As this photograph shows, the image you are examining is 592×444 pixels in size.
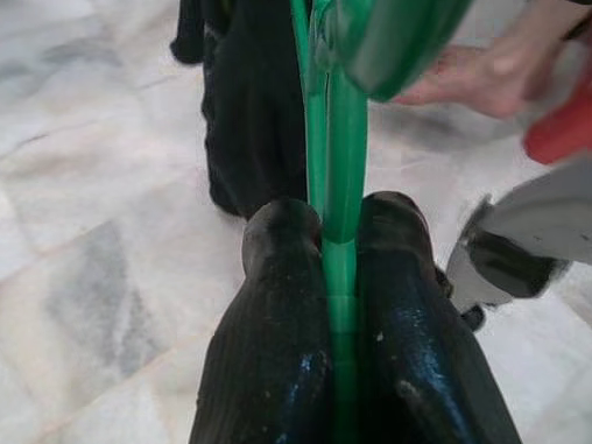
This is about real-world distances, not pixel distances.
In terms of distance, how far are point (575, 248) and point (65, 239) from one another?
2.412ft

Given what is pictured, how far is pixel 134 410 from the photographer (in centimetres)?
73.4

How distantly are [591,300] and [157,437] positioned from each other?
77.3 cm

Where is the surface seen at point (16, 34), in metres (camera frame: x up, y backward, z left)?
(0.350, -0.845, 0.520)

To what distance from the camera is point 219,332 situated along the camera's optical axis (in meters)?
0.07

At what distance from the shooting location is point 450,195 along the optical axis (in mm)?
842

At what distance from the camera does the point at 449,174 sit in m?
0.85

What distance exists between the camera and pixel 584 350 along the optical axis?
82.6cm

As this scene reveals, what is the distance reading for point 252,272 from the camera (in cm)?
7.4

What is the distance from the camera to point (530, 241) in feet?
1.20

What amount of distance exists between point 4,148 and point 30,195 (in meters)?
0.10

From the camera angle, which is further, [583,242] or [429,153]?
[429,153]

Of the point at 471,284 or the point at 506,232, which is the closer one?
the point at 506,232

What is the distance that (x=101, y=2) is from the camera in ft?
2.85

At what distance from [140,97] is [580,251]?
0.75m

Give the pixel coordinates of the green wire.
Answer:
(335, 159)

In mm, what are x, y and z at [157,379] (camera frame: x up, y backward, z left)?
(-250, -747, 220)

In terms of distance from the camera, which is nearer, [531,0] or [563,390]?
[531,0]
